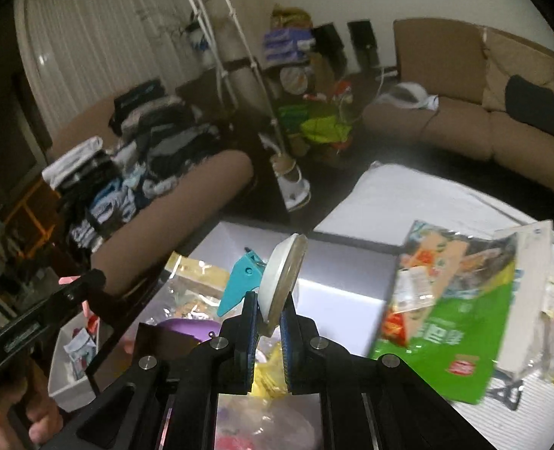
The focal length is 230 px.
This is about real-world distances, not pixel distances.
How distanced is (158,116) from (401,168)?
864 mm

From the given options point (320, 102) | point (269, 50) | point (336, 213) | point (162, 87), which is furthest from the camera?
point (269, 50)

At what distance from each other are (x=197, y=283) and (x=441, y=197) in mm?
484

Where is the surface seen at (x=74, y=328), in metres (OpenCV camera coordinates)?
(-0.834, 0.417, 0.624)

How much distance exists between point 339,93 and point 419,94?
0.505 metres

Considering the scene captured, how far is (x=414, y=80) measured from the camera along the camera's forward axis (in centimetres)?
103.9

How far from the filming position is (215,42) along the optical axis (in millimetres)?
806

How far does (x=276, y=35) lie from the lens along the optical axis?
131.8 centimetres

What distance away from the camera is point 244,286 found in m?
0.136

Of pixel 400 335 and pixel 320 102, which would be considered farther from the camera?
pixel 320 102

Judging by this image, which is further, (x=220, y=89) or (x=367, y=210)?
(x=220, y=89)

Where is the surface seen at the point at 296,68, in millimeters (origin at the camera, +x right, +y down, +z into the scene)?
(148, -1076, 1356)

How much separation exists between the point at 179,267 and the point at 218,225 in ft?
0.303

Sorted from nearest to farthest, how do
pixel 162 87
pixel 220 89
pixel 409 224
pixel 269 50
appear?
pixel 409 224 → pixel 162 87 → pixel 220 89 → pixel 269 50

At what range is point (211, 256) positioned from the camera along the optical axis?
0.341 metres

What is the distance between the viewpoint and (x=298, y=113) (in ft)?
4.588

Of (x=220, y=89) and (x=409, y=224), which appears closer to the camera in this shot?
(x=409, y=224)

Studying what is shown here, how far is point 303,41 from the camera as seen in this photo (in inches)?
50.15

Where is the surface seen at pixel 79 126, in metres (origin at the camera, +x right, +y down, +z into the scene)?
(-1.003, -0.526, 0.805)

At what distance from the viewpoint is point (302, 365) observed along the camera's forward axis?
70mm

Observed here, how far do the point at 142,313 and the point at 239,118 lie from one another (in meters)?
0.734

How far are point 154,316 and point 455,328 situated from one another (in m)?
0.404

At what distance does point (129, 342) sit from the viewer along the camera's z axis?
0.729ft
